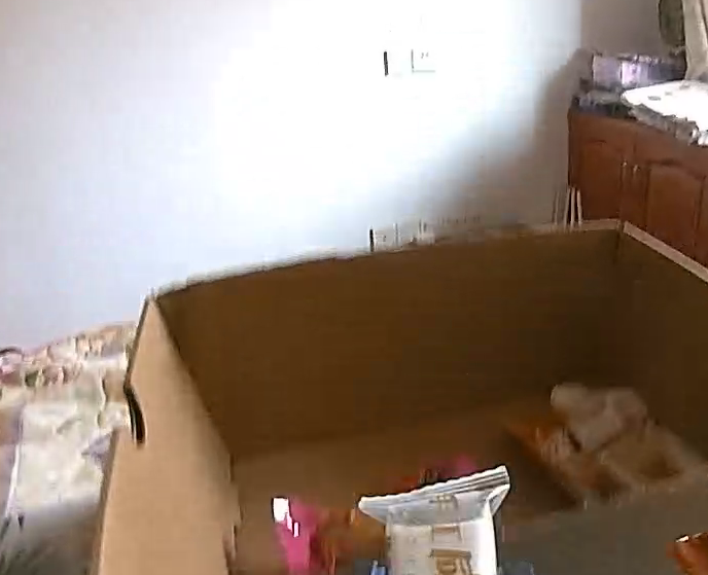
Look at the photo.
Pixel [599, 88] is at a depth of 199 centimeters.
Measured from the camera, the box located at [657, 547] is 18 centimeters away.
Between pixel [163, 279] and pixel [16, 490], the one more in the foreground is pixel [16, 490].
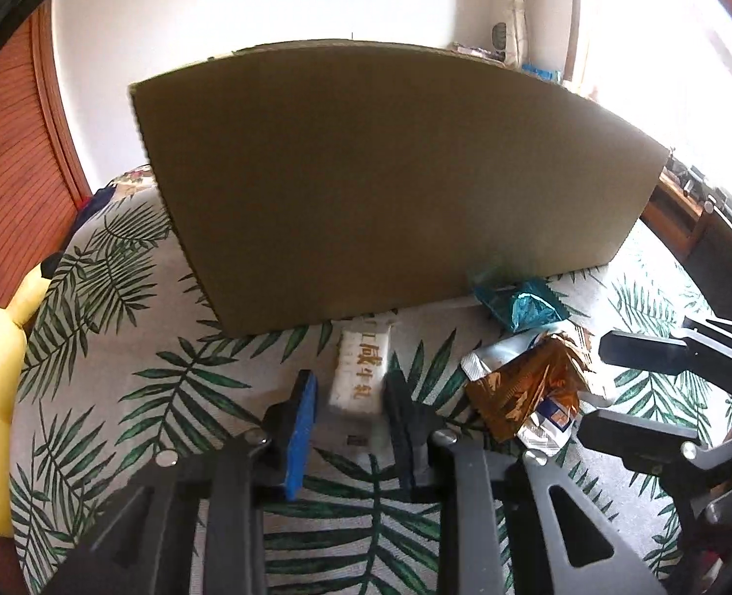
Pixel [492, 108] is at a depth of 8 centimeters.
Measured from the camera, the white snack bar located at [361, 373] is 12 centimeters away.
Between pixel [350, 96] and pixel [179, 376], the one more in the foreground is pixel [350, 96].
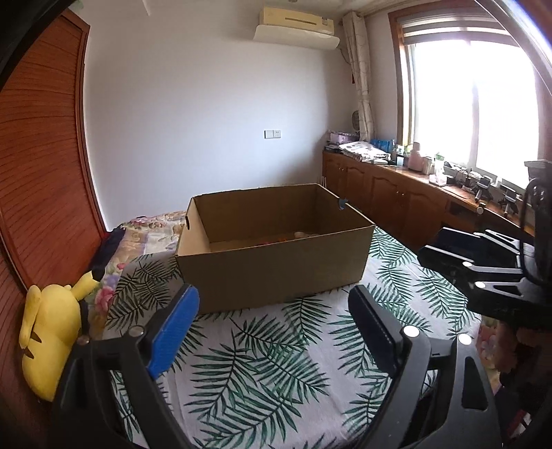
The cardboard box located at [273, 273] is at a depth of 30 centimeters.
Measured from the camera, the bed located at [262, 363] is 24 centimeters away.
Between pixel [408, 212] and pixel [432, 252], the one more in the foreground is pixel [432, 252].
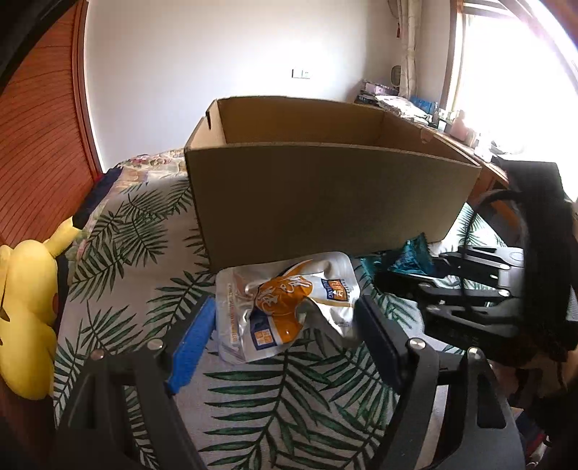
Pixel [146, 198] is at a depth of 29 centimeters.
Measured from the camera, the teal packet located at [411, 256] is 17 centimeters away.
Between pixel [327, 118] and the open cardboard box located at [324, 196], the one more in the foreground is the open cardboard box located at [324, 196].
